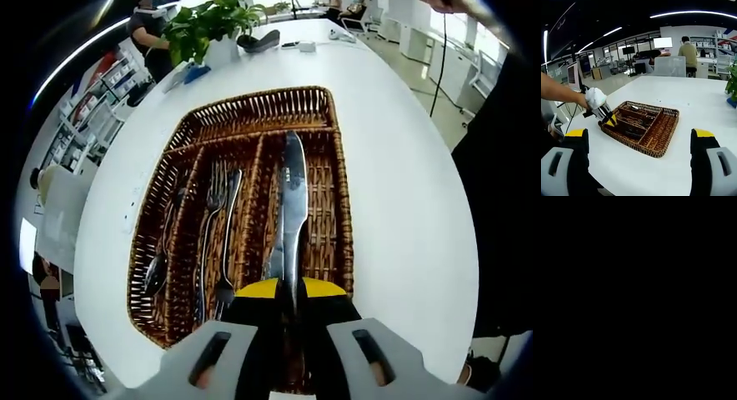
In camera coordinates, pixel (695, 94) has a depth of 0.621 m.
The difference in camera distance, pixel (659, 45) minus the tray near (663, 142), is 2.482 m.
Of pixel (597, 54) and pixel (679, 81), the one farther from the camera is pixel (597, 54).
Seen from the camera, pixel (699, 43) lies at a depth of 3.580 m.
